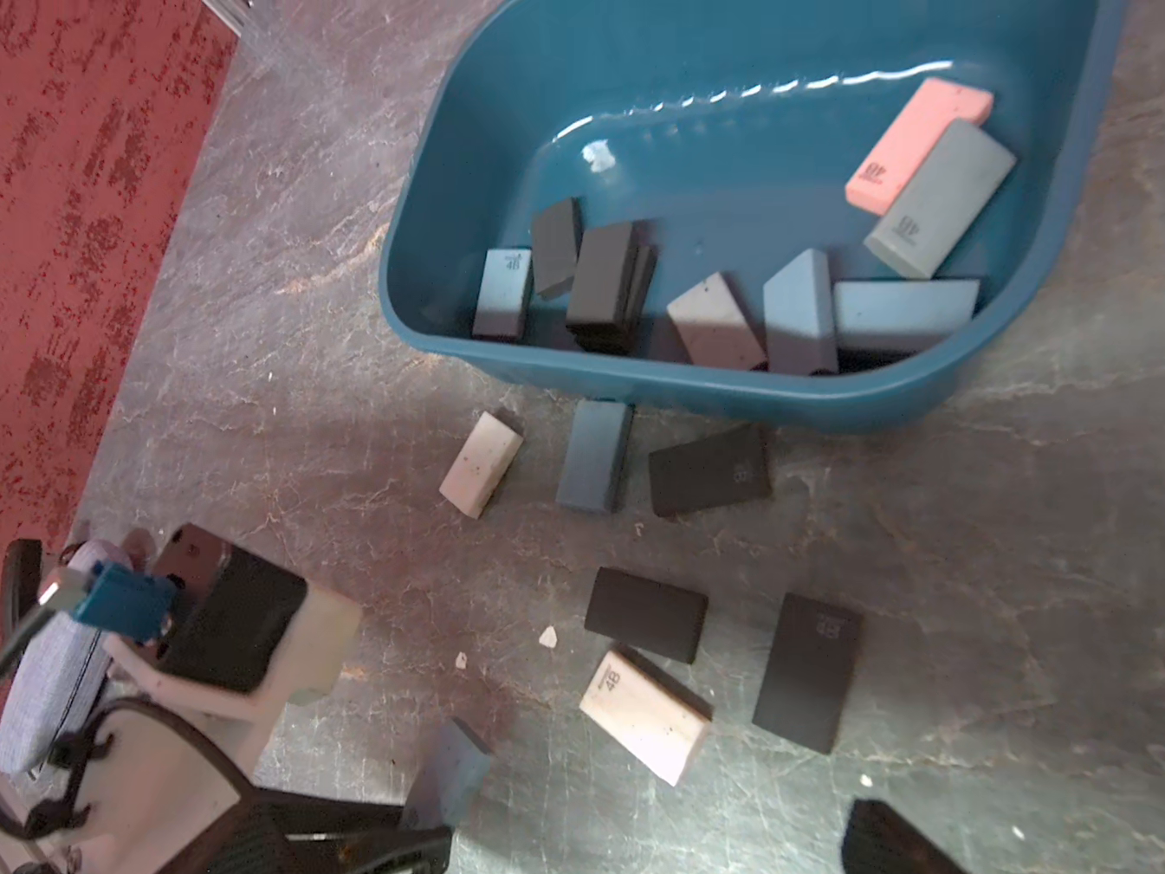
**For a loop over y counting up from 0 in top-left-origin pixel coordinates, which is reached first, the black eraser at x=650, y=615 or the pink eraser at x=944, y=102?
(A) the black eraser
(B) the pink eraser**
B

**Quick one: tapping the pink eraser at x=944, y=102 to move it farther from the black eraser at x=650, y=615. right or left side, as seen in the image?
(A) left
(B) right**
A

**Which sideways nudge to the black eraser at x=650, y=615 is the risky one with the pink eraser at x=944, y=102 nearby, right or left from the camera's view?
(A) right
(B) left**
A

